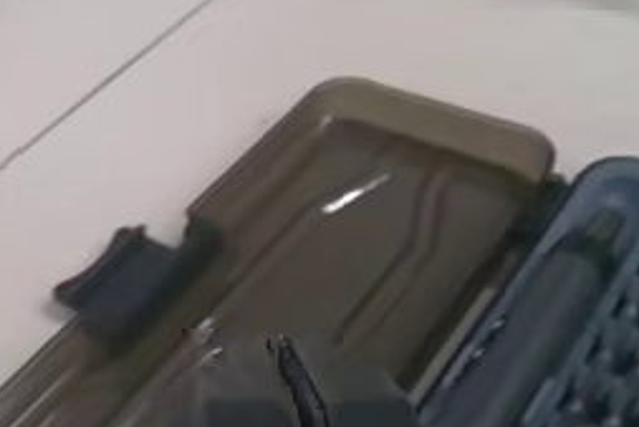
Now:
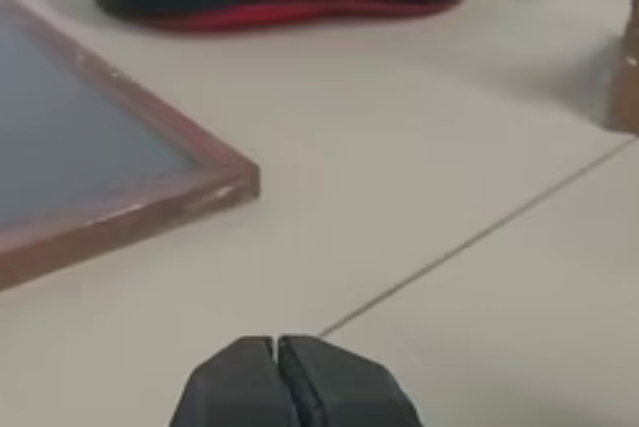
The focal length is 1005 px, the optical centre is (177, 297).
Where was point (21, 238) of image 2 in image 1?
out of view
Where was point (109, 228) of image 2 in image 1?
out of view
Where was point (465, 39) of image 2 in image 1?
out of view
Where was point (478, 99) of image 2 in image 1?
out of view
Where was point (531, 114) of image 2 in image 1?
out of view
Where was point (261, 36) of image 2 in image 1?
out of view
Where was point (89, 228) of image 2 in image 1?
out of view
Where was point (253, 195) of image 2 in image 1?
out of view
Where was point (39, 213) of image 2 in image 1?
out of view
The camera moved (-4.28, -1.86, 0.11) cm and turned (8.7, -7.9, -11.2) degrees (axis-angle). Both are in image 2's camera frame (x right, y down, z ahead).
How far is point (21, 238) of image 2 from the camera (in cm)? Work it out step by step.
Same point in image 1: out of view, so can't triangulate
Estimated depth ≈ 37.6 cm
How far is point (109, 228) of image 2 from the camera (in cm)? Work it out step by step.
Same point in image 1: out of view, so can't triangulate
Estimated depth ≈ 38.8 cm
